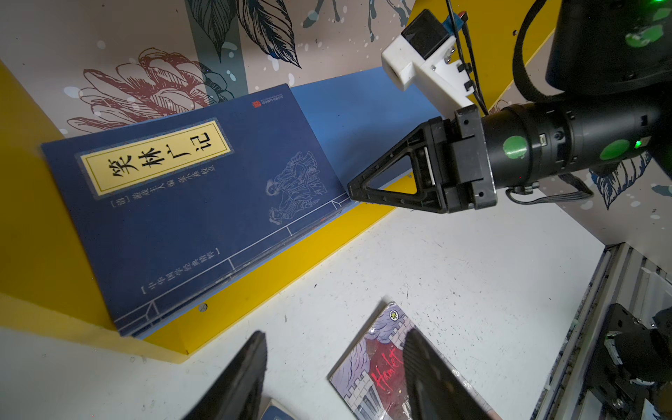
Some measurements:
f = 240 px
<question>Which way should the counter navy book at pixel <192, 193> be pushed to move it toward the middle of the photo, right or left?</question>
<answer>right</answer>
<question>Sideways bump of the whole Hamlet book at pixel <367, 378> with the gripper: trailing edge is right or left, camera view?</question>
<answer>left</answer>
<question>Is the sign of range_to(the whole Hamlet book at pixel <367, 378>) minus range_to(the counter navy book at pixel <192, 193>) negative or positive?</question>
<answer>positive</answer>
<question>Would the counter navy book at pixel <192, 193> sit on the left once the photo is rotated through 180 degrees?</question>
<answer>no</answer>
<question>Gripper's trailing side when heading for the whole Hamlet book at pixel <367, 378>, camera view: right or left?</question>
<answer>left</answer>
<question>If an editor dragged the two together until they overlapped, respecting occlusion by depth, which of the counter navy book at pixel <192, 193> or the whole Hamlet book at pixel <367, 378> would stay fully visible?</question>
<answer>the counter navy book</answer>
